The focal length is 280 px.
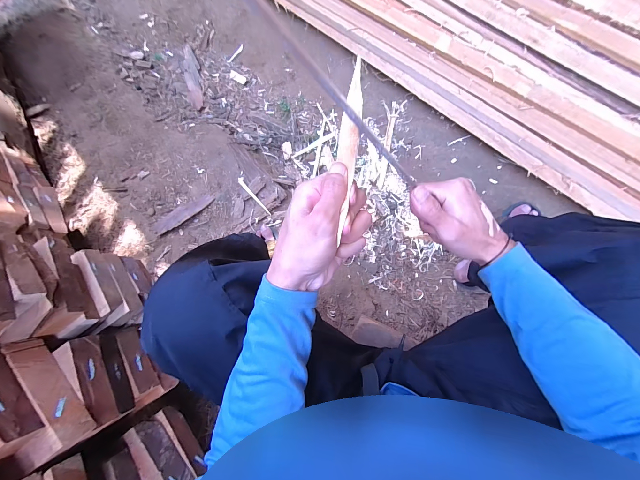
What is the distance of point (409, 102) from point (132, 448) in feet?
3.139

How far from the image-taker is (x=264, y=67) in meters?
0.973

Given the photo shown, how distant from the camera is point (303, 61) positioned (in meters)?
0.921

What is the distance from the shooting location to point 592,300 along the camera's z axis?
0.340m

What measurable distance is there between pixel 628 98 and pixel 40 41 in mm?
1661

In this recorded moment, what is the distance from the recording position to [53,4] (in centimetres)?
104.4

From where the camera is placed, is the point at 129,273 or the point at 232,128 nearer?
the point at 129,273

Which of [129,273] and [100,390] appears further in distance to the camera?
[129,273]

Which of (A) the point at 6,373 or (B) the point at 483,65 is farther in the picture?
(B) the point at 483,65

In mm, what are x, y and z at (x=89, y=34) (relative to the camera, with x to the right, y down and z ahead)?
(-855, -762, 1043)

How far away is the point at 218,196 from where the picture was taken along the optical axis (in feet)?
2.757

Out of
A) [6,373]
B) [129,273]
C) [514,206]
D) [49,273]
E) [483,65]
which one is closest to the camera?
[6,373]

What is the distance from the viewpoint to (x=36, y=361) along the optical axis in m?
0.363

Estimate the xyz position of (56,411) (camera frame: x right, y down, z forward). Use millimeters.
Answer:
(-317, 207, 338)

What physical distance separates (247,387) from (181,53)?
121.6 cm

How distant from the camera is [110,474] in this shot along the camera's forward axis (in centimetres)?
38.1

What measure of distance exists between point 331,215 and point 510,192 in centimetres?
70.1

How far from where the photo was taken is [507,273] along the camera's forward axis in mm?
304

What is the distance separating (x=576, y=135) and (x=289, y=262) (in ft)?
2.109

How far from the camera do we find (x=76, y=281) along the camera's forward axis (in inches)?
16.78

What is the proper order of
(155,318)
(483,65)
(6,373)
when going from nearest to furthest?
(155,318), (6,373), (483,65)

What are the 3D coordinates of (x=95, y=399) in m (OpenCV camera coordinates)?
(-0.301, 0.214, 0.376)

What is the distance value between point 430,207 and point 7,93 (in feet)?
4.171
